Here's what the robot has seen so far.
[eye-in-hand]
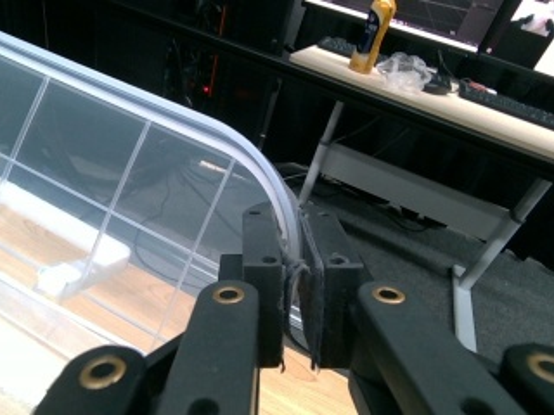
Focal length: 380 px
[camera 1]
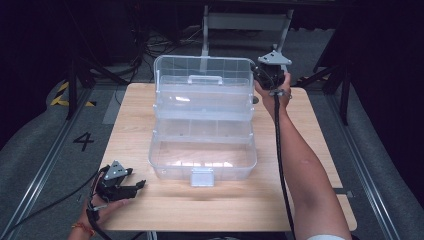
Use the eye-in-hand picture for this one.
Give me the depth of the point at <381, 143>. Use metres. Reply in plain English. Somewhere near 1.71 metres.
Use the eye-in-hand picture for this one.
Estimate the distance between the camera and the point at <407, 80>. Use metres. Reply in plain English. Somewhere near 1.00 metres.
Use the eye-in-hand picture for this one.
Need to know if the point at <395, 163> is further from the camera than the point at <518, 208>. Yes.
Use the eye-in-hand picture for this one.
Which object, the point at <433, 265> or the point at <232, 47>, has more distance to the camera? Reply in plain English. The point at <433, 265> is further away.
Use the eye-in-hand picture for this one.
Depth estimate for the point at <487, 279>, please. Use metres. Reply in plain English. 1.73 metres.
